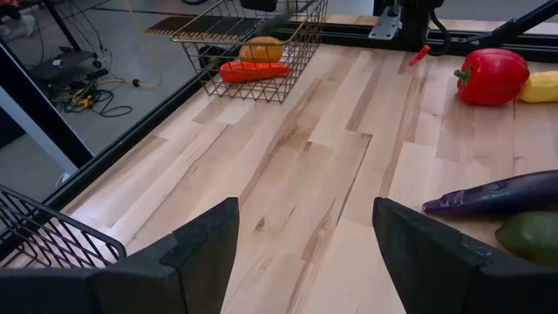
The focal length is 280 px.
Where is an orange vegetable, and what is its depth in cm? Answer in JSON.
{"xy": [239, 71], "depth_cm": 55.1}
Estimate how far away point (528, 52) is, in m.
0.503
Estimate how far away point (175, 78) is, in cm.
244.4
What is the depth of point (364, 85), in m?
0.515
